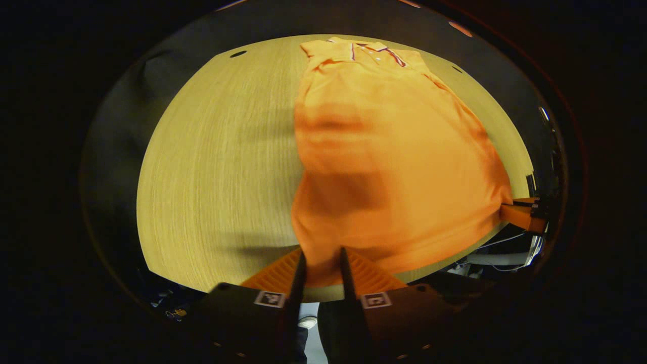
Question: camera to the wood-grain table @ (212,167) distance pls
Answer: 160 mm

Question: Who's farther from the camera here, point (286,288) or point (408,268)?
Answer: point (408,268)

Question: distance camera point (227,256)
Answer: 132 mm

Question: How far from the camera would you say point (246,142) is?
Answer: 170 mm

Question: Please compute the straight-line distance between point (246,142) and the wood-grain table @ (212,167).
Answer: 55 mm

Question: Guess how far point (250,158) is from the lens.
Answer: 163 mm

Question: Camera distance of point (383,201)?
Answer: 149 mm

